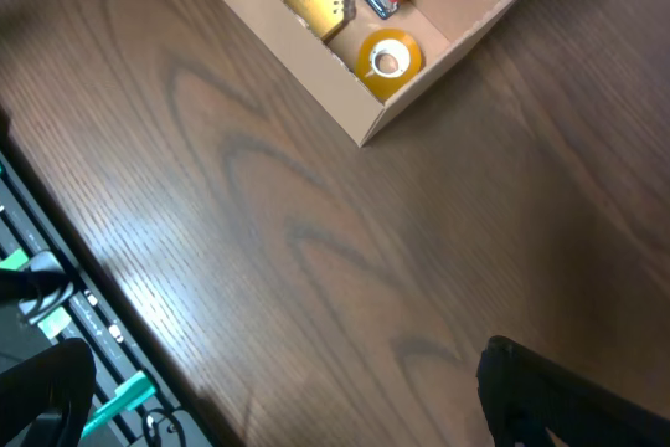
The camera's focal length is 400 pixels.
(1) In which lateral direction, left or right, does the box at (448, 24) sit relative to the gripper?
Solution: right
(2) Please find the distance between the tape roll at (390, 54) and the gripper's fingertips. (in cm) Digits only.
Solution: 33.7
(3) What is the depth gap between the gripper fingertips and the box at (448, 24), along the approach direction only (cm)? Digits only.
Solution: 34.1
(4) how far up or down should you move the gripper, in its own frame, to line up on the box at (448, 24) (cm)?
Solution: up by 8.4
